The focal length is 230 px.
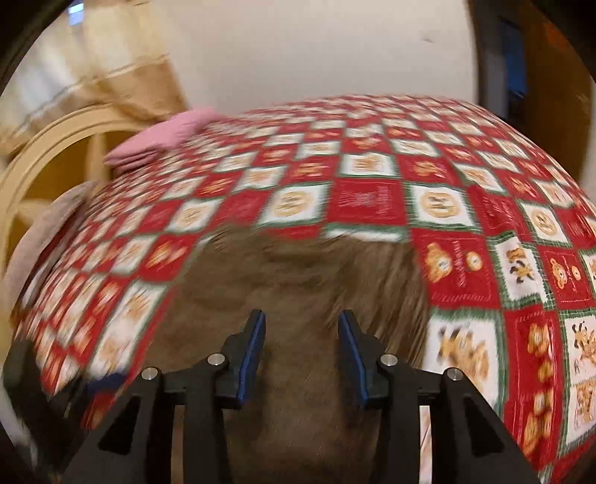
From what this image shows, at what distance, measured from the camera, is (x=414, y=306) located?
0.476 ft

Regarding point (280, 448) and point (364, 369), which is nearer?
point (364, 369)

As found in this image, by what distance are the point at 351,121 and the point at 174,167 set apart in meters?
0.531

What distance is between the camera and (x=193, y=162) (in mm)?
550

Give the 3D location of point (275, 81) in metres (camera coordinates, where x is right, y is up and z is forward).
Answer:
(-0.186, 1.330, 1.361)

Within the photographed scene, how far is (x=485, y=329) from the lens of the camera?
0.131 m

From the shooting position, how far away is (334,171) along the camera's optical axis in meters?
0.324

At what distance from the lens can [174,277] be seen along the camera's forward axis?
260 millimetres

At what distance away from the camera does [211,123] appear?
1008 mm

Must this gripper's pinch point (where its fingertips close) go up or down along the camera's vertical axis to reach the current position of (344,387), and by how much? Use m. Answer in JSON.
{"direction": "down", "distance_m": 0.046}

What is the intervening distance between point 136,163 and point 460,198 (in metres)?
1.146

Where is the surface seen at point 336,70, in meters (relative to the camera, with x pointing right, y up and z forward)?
(0.273, 1.384, 1.275)

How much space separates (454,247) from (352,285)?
12.1cm

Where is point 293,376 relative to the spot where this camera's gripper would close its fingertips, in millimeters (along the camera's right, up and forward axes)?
(-5, -44, 9)

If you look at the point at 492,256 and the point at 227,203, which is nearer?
the point at 492,256

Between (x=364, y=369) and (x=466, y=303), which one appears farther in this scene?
(x=466, y=303)

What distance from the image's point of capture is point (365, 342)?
8.8 cm

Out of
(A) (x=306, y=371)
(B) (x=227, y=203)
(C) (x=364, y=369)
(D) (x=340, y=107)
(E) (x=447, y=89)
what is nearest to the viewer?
(C) (x=364, y=369)

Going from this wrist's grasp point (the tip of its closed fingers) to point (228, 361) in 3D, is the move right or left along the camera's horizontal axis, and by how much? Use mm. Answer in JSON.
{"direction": "left", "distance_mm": 27}

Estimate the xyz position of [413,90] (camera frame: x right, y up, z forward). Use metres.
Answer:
(0.892, 1.301, 1.276)

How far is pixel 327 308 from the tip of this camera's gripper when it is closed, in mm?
39

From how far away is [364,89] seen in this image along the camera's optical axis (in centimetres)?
135.5

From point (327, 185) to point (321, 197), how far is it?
1.09 inches

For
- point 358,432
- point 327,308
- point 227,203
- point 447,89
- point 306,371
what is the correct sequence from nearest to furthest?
point 358,432
point 306,371
point 327,308
point 227,203
point 447,89

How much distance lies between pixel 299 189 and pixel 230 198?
12.3 centimetres

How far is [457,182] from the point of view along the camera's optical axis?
0.830 feet

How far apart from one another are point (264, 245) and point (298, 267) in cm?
3.9
